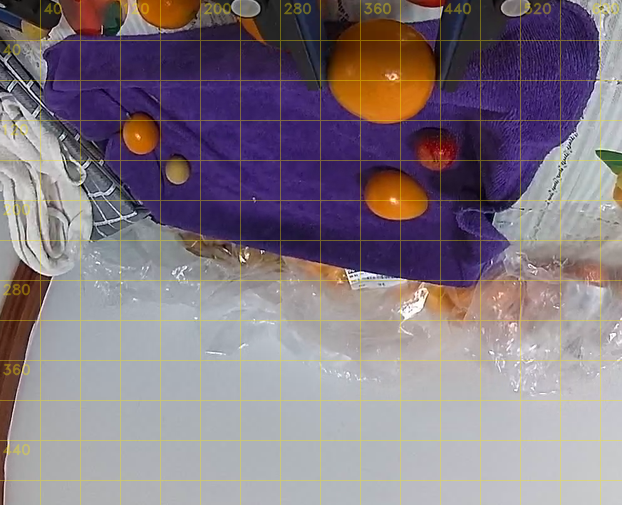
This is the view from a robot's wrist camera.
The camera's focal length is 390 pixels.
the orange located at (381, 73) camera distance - 9.5 cm
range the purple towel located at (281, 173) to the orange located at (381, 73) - 20.4 cm
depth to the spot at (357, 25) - 9.9 cm
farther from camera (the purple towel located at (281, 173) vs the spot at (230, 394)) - the spot at (230, 394)
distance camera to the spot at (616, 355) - 26.1 cm
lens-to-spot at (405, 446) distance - 38.6 cm
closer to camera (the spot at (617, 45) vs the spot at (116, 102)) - the spot at (617, 45)
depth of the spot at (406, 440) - 38.9 cm
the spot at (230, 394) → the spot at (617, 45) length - 50.7 cm
